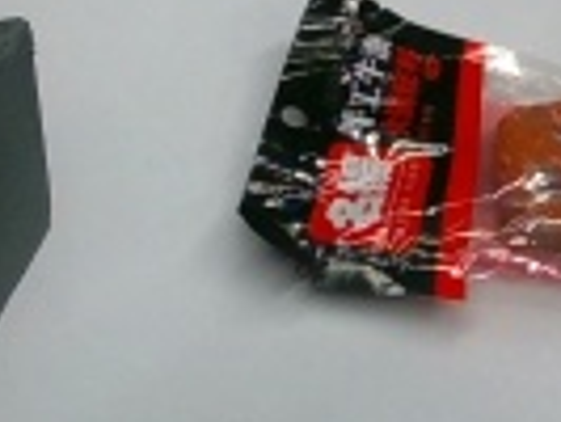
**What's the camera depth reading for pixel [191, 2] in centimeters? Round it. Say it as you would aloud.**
thirty-five centimetres

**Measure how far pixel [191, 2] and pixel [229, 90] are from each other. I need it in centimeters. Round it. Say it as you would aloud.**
five centimetres

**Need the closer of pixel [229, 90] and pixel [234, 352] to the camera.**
pixel [234, 352]

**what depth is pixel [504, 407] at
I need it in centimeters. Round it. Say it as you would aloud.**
twenty-four centimetres

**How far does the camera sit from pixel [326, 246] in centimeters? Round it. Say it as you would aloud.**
twenty-six centimetres

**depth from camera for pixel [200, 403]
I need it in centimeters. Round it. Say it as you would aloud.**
twenty-four centimetres

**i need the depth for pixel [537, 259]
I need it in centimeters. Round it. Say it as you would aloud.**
twenty-six centimetres

